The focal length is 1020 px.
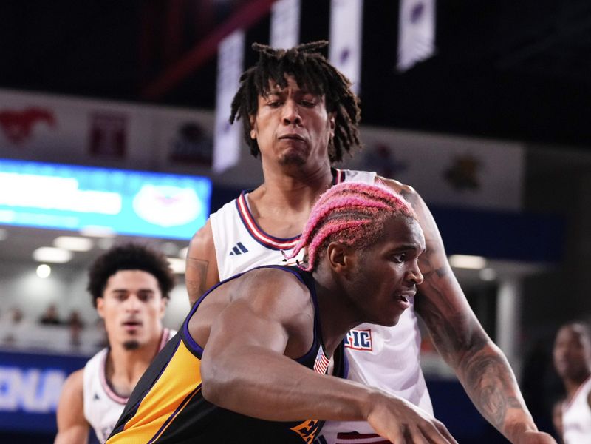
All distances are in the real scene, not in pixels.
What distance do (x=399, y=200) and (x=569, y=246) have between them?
15.2 meters

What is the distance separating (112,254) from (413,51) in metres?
3.59

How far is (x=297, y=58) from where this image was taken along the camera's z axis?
3.36m

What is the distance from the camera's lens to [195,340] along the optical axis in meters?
2.32

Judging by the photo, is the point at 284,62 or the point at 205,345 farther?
the point at 284,62

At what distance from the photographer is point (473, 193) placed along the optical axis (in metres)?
14.1

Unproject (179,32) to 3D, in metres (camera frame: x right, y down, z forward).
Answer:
(-1.42, -2.32, 12.52)

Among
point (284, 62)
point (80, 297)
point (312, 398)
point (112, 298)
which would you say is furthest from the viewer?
point (80, 297)

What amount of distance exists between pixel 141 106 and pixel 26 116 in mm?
1449

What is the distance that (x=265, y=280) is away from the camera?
2.21 meters

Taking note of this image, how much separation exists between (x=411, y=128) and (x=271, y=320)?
39.7 feet

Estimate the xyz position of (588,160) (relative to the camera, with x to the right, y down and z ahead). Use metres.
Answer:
(4.70, -0.98, 16.34)

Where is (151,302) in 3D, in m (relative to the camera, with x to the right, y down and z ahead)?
(-0.72, 0.40, 5.04)

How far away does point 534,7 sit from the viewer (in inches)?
432

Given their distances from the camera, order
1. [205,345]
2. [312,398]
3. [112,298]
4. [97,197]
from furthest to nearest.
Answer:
[97,197], [112,298], [205,345], [312,398]

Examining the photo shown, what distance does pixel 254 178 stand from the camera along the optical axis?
13508mm

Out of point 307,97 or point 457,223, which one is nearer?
point 307,97

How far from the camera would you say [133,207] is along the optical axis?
12172 millimetres

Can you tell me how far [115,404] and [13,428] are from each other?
14.4ft

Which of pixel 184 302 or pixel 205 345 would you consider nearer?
pixel 205 345

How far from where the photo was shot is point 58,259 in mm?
14430

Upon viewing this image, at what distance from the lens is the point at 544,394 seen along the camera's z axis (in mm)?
12016

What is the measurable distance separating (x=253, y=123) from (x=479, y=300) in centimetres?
1294
